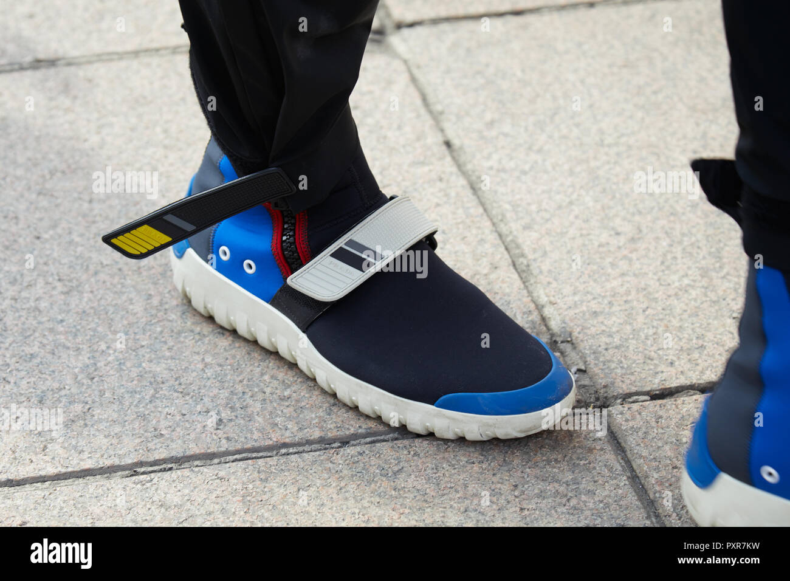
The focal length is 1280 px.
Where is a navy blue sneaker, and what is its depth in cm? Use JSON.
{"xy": [369, 310], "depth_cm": 75.8}
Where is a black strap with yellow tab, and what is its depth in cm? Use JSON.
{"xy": [197, 213], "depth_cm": 75.3}
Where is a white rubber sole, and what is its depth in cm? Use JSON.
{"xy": [328, 375], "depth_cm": 76.7}
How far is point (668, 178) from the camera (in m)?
0.974
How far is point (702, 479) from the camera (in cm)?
66.1
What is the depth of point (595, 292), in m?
0.859
